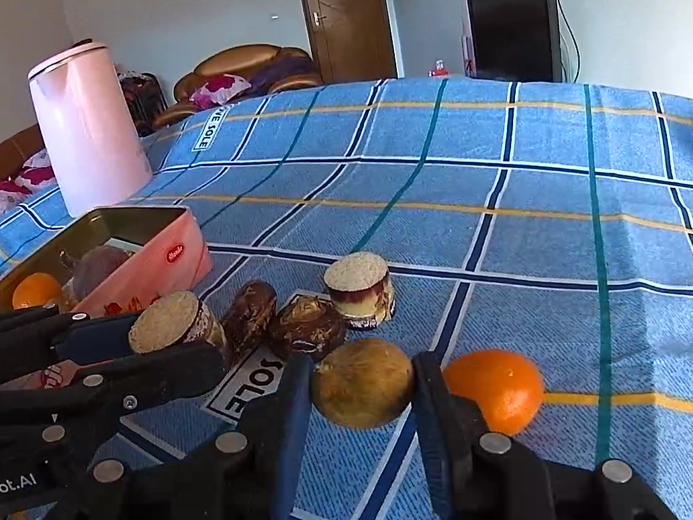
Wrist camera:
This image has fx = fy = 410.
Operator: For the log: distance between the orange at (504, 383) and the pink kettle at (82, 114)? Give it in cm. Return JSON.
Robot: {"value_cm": 52.7}
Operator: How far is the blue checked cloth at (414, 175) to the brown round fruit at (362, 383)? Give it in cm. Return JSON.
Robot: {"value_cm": 28.2}
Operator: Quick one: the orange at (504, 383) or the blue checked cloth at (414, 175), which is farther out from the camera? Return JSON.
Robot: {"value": "blue checked cloth"}
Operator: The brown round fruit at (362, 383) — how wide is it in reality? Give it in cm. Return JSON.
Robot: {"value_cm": 2.7}
